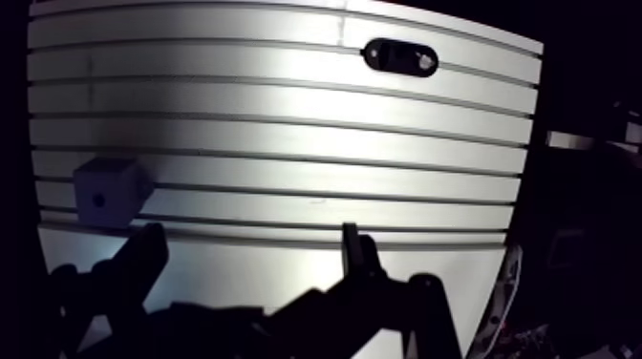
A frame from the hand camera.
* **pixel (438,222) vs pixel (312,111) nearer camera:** pixel (312,111)
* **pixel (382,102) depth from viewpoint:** 18.9 inches
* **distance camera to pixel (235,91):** 18.0 inches
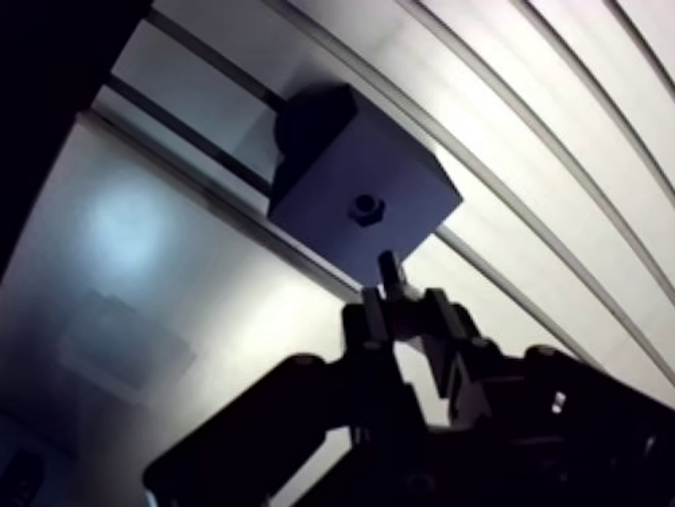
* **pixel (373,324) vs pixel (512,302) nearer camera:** pixel (373,324)
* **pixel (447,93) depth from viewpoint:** 12.1 inches
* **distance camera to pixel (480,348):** 5.3 inches
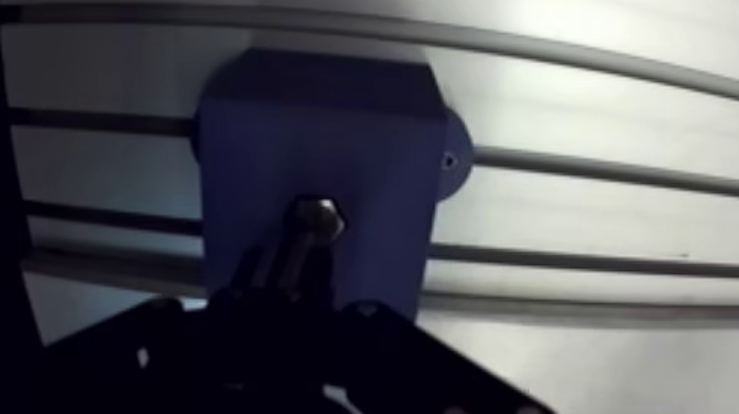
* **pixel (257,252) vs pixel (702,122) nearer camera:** pixel (257,252)
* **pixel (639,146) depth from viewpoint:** 9.5 inches
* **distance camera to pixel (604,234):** 10.3 inches
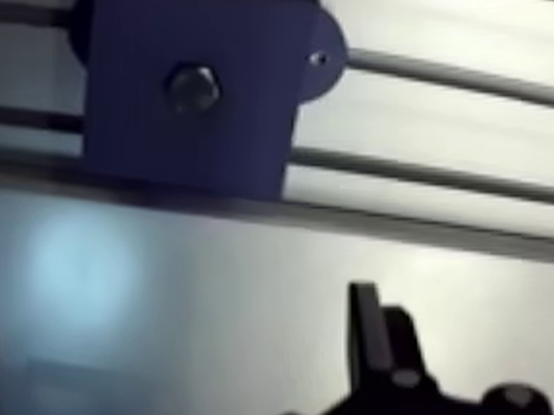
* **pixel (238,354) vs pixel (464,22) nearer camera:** pixel (464,22)
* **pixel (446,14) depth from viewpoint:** 12.1 inches
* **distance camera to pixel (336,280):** 14.1 inches
